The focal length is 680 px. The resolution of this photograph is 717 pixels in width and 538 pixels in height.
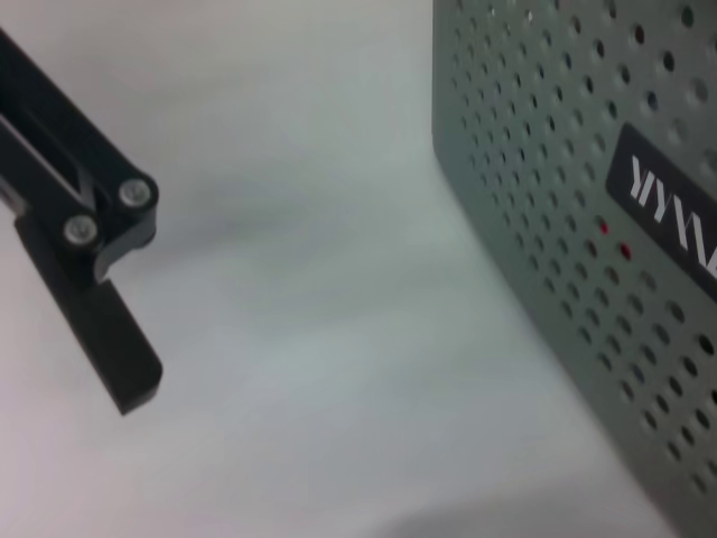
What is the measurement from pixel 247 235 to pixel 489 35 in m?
0.132

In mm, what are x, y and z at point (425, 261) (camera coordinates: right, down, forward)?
(24, -4, 279)

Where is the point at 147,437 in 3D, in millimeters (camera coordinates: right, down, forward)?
(-77, 58, 240)

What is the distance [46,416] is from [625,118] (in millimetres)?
215

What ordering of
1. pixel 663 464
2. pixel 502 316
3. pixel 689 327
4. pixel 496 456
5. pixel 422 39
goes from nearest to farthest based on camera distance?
pixel 689 327 < pixel 663 464 < pixel 496 456 < pixel 502 316 < pixel 422 39

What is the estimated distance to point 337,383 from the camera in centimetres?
24.8

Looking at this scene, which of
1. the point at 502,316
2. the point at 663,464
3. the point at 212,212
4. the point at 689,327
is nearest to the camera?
the point at 689,327

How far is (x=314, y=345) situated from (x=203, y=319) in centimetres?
4.6

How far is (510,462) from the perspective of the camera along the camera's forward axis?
0.749 ft

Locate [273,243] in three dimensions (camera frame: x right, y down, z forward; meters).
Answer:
(-0.039, -0.012, 0.288)

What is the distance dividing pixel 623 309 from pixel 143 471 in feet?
0.536

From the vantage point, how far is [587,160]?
7.16 inches

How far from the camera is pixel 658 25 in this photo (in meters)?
0.141

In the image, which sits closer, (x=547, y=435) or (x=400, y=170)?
(x=547, y=435)

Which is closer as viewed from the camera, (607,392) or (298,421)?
(607,392)

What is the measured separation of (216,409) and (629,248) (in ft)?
0.493

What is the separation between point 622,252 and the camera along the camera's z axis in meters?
0.179

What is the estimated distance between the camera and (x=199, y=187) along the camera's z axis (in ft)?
1.015

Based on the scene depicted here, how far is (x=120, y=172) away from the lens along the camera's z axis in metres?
0.139

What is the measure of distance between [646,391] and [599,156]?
6.7 centimetres

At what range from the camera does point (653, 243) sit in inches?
6.54

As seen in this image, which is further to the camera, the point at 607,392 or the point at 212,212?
the point at 212,212

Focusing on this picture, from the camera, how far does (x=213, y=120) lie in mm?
335
